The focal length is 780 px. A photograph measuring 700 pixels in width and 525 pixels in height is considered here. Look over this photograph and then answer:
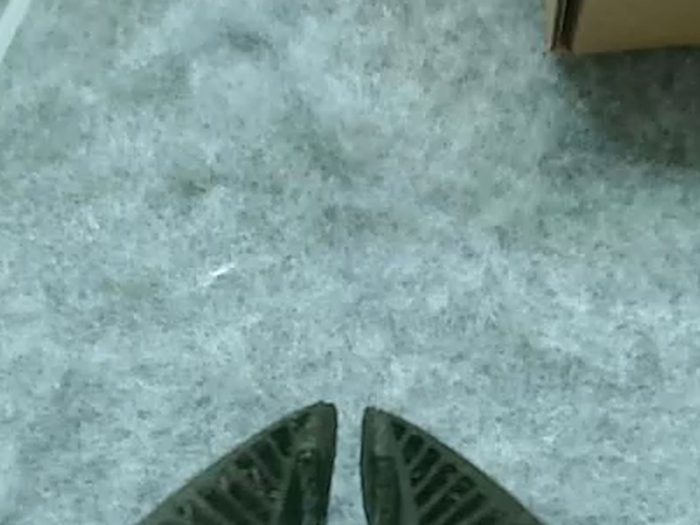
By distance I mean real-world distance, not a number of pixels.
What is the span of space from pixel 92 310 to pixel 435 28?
85mm

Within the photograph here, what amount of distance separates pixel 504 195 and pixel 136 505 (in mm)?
87

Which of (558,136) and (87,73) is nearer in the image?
(558,136)

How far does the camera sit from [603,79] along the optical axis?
145mm

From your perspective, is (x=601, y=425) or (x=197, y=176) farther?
(x=197, y=176)

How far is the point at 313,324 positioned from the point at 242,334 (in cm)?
1.4

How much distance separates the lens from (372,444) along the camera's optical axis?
11.6 centimetres

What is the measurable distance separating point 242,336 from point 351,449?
0.096ft

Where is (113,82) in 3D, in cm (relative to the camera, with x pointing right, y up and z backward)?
(-4.7, 3.6, -16.3)

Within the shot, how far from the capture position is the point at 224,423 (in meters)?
0.144

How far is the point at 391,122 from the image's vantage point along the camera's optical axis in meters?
0.151

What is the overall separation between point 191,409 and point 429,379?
4.4 cm

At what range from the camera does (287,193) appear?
0.151 m

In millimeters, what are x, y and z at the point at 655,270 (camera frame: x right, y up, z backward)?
(54, -1, -136)

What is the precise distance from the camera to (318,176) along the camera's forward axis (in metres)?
0.151

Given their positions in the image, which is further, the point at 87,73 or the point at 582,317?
the point at 87,73

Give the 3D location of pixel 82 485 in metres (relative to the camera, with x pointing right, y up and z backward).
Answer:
(-0.049, -0.041, -0.146)

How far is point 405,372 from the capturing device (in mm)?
140

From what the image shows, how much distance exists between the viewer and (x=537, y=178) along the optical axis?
14.3 cm

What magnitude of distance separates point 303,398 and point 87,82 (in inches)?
3.10

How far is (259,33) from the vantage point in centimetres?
16.0
